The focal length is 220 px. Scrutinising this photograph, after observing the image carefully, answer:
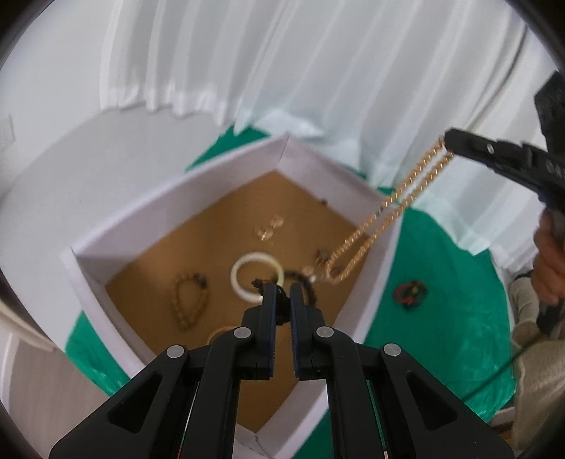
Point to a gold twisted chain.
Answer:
(394,216)

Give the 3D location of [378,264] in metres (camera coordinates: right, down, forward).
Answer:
(0.146, 0.046, 0.307)

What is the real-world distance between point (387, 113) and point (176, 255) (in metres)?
0.600

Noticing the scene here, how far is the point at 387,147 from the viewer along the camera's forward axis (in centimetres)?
52.3

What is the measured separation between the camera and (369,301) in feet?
0.783

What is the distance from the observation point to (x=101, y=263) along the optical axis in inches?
7.92

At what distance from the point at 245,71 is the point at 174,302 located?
580mm

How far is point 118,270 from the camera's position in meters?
0.240

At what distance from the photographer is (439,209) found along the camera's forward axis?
62.2 centimetres

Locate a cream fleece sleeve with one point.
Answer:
(540, 381)

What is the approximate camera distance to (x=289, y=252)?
366mm

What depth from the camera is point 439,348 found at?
325mm

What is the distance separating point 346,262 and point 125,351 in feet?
1.198

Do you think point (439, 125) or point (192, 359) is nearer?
point (192, 359)

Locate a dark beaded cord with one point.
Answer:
(280, 300)

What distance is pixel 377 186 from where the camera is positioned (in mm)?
621

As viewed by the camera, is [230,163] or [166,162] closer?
[230,163]

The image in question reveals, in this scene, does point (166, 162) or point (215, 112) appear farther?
point (215, 112)

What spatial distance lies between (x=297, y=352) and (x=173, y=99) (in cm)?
75.5

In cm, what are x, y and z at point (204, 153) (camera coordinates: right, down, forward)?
(-18.8, -19.5, 48.0)

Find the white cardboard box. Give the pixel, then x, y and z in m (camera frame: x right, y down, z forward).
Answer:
[184, 197], at (-0.142, -0.053, 0.292)
